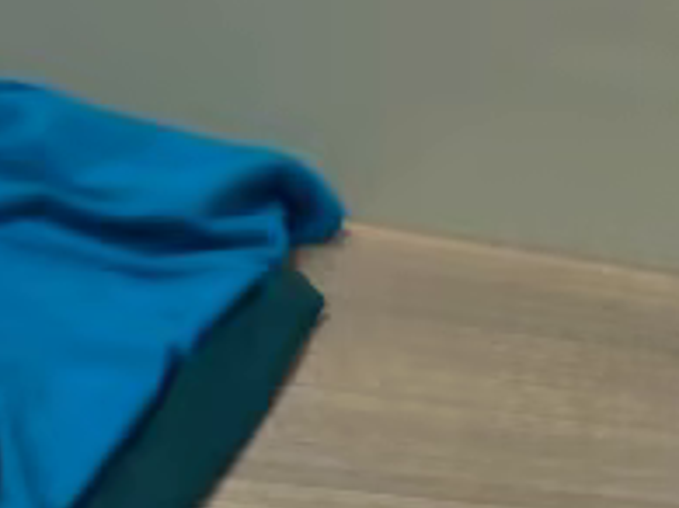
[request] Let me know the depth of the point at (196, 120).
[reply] About 24.4 in.
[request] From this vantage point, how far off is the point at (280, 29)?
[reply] About 23.3 in.
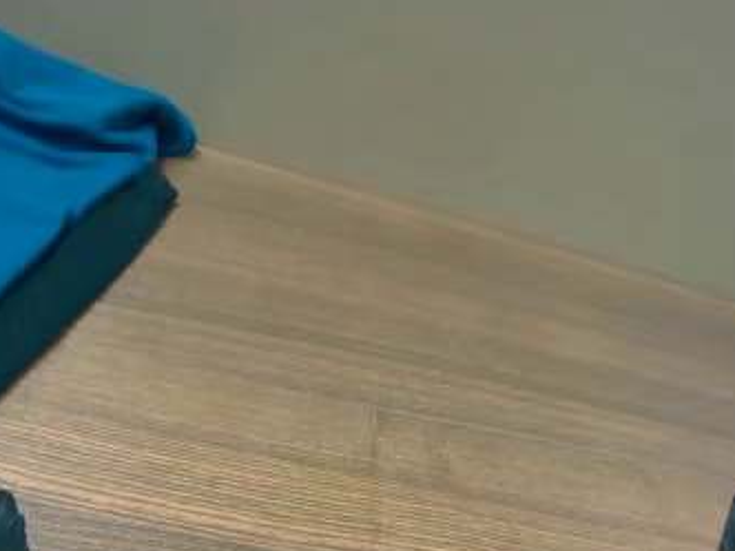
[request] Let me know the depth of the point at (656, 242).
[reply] About 26.2 in.
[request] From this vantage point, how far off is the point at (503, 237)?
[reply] About 25.3 in.
